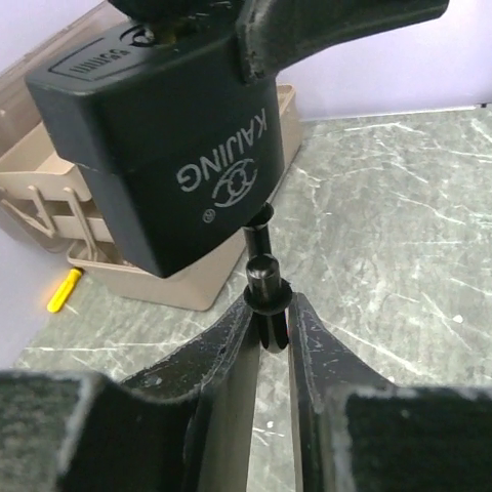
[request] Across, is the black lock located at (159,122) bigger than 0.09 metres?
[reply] No
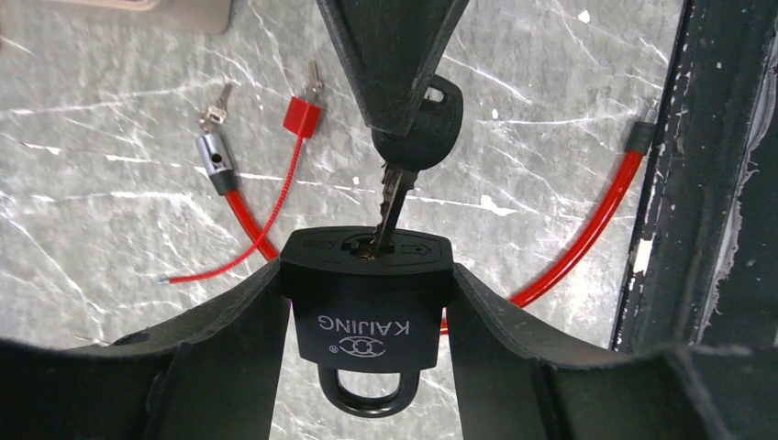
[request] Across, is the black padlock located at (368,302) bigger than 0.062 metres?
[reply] No
